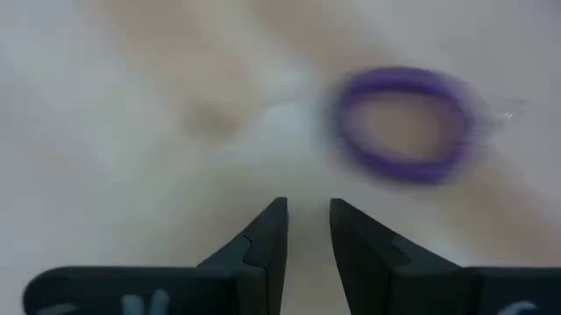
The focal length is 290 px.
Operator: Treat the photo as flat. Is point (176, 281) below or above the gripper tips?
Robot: below
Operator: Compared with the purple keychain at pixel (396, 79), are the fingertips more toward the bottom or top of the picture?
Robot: bottom
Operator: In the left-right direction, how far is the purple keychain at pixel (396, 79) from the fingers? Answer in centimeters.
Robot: right 3.6cm
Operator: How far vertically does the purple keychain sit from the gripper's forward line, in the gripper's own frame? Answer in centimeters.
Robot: up 4.6cm
